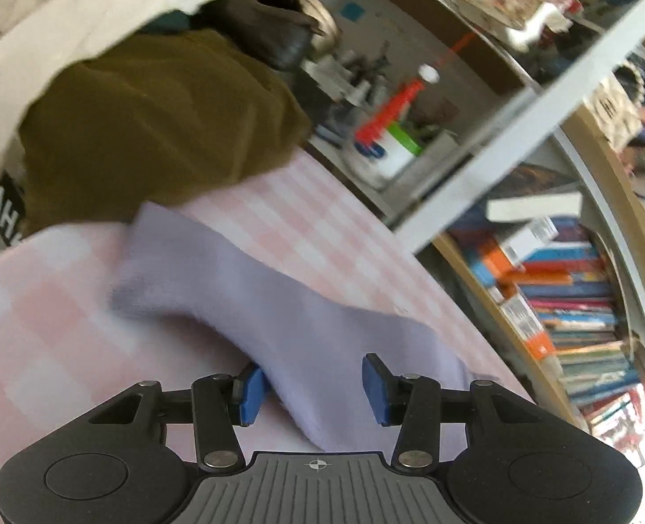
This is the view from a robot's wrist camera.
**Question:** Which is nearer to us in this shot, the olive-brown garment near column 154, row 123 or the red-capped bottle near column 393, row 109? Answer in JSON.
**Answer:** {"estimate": "olive-brown garment"}

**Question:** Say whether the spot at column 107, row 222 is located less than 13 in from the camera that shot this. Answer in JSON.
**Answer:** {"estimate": true}

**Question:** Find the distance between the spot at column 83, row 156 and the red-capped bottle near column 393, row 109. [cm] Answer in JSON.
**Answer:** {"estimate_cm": 36.2}

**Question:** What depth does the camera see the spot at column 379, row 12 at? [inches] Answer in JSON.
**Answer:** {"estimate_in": 21.7}

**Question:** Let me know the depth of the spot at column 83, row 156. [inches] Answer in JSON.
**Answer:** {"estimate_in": 5.4}

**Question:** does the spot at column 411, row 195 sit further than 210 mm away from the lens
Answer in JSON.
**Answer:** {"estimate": true}

